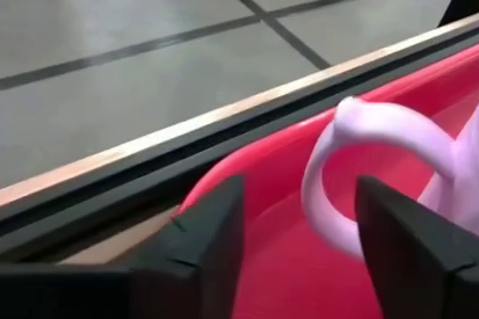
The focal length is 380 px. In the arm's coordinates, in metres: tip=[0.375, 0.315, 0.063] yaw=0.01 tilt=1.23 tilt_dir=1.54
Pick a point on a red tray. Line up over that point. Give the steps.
Red tray: pixel (306, 295)
Spot straight below the gripper: (306, 196)
Offset right in the image ≈ 0.010 m
Offset up in the image ≈ -0.004 m
Image right, in the arm's axes = (cos(yaw), sin(yaw)) = (cos(0.01), sin(0.01)) = (1.000, 0.010)
Image up, in the arm's axes = (-sin(yaw), cos(yaw)) = (-0.010, 1.000)
Move = offset right · image right + offset up · image up = 0.010 · (1.000, 0.010) + (-0.004) · (-0.010, 1.000) = (0.010, -0.004) m
Goal = tip + move = (0.375, 0.315) + (0.010, -0.004) = (0.385, 0.311) m
Length of the move = √(0.010² + (-0.004)²) = 0.011 m
Already lined up (within 0.02 m)? 0.011 < 0.02, so yes
